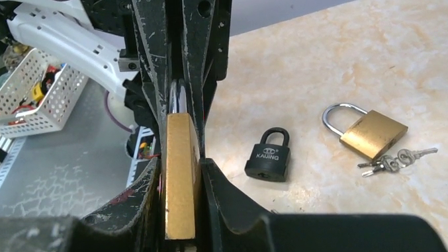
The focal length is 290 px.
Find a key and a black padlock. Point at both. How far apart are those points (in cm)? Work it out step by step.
Key: at (407, 156), depth: about 35.3 cm
Black padlock: at (267, 163), depth: about 39.6 cm
Difference across the image: about 16.5 cm
Depth difference = 39.6 - 35.3 = 4.3 cm
Total distance = sqrt(difference across the image^2 + depth difference^2) = sqrt(16.5^2 + 4.3^2) = 17.1 cm
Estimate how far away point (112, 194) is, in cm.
49.5
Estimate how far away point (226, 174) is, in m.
0.44
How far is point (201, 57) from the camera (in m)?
0.15
